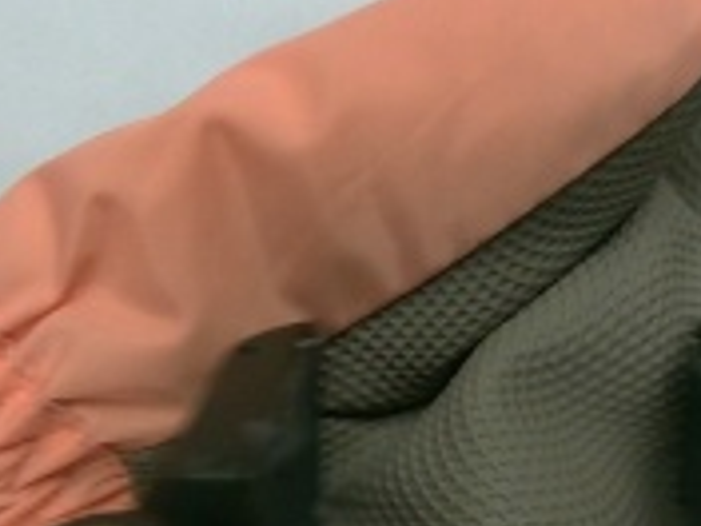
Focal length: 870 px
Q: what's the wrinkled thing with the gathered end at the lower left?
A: orange fabric, maybe part of a glove
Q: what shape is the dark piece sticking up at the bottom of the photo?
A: blocky with a slanted left side
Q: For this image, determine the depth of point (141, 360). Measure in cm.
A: 11.4 cm
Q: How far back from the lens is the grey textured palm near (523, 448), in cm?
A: 9.3 cm
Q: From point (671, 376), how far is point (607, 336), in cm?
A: 0.9 cm
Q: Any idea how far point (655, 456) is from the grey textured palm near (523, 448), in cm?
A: 1.6 cm
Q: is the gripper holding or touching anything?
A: it seems to be up against the orange and grey fabric, but it's hard to tell if it's gripping it.
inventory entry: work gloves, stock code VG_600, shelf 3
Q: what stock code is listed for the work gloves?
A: the stock code listed is VG_600.
